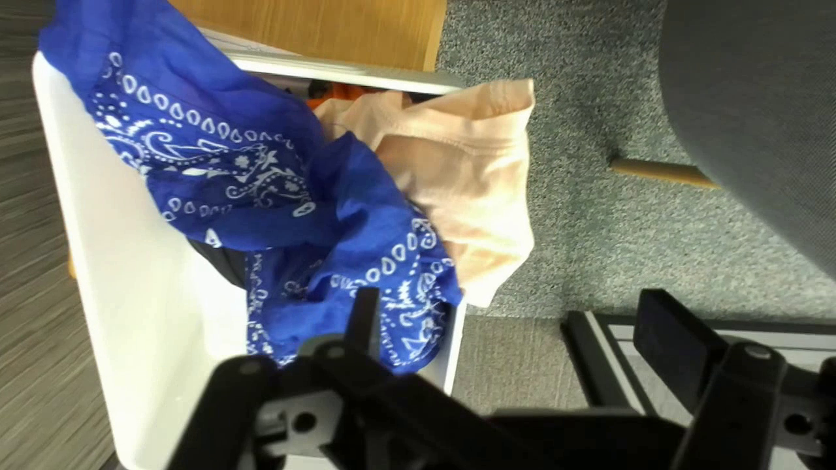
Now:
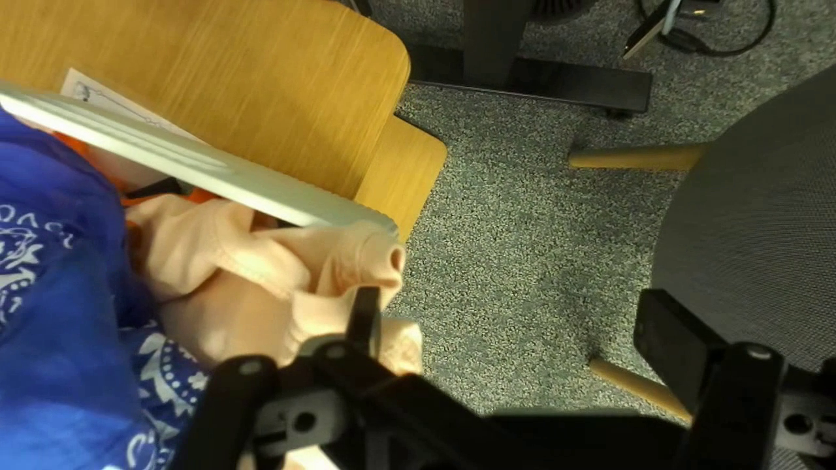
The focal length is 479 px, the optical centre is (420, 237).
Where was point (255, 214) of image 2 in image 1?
[403, 95]
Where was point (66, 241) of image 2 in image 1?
[288, 144]
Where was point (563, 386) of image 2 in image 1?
[591, 189]
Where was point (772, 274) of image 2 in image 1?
[751, 45]
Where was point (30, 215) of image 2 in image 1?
[264, 133]
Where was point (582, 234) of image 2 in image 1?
[589, 46]
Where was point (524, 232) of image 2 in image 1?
[534, 60]
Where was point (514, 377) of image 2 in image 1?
[547, 193]
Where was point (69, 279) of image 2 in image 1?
[359, 151]
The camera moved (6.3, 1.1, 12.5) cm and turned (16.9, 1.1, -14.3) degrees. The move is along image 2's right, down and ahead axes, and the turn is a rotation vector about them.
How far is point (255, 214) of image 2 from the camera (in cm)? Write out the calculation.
Match in image 1: (403, 95)
Lens distortion: small
Corrected for the turn = (403, 95) rotated by (-16.9, -1.1, 14.3) degrees = (412, 238)
Parallax in x = 412 - 255 = 157 px
Pixels from centre = 412 - 420 = -8 px
Depth = (focal length × move right - pixels from centre × move ahead) / parallax = (479 × 6.3 - (-8) × 12.5) / 157 = (3017.7 - (-100)) / 157 = 3117.7 / 157 = 19.9 cm
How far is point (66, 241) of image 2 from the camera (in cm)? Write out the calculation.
Match in image 1: (288, 144)
Lens distortion: small
Corrected for the turn = (288, 144) rotated by (-16.9, -1.1, 14.3) degrees = (290, 255)
Parallax in x = 290 - 66 = 224 px
Pixels from centre = 290 - 420 = -130 px
Depth = (focal length × move right - pixels from centre × move ahead) / parallax = (479 × 6.3 - (-130) × 12.5) / 224 = (3017.7 - (-1625)) / 224 = 4642.7 / 224 = 20.7 cm
